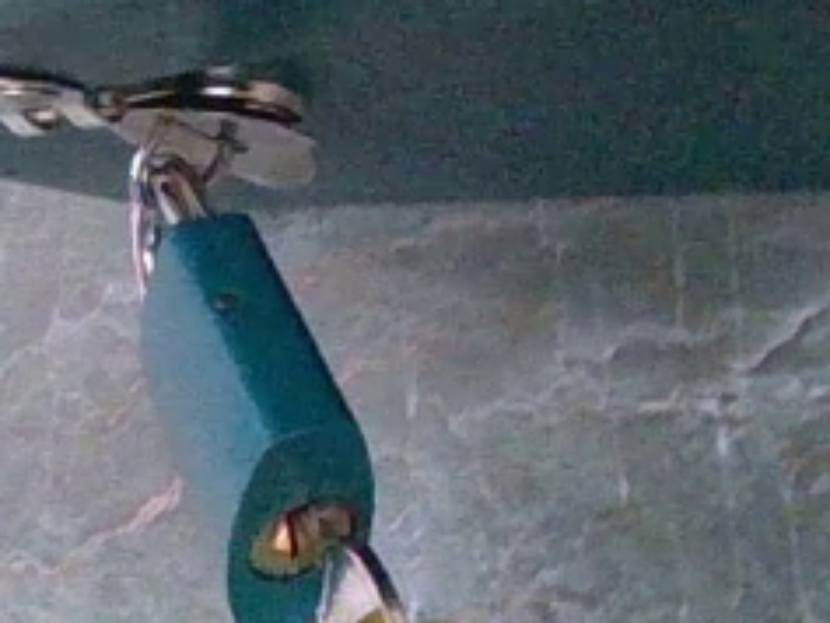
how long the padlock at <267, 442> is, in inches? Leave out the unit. 1.4
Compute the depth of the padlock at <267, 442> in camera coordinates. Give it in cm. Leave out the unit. 9.3
